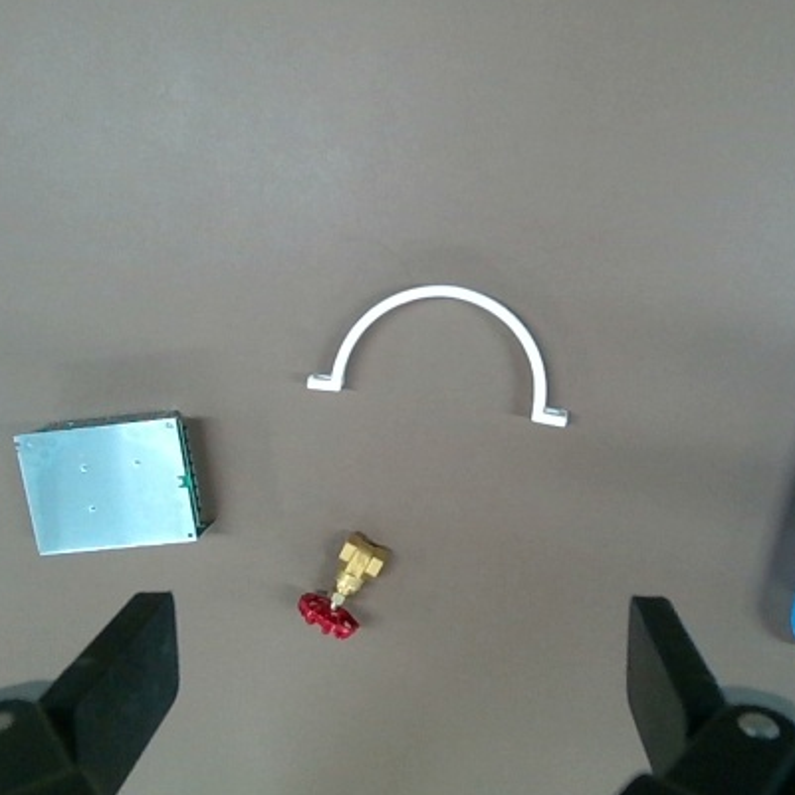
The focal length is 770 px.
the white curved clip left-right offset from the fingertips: Left: 8.7 cm
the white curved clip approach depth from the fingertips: 41.8 cm
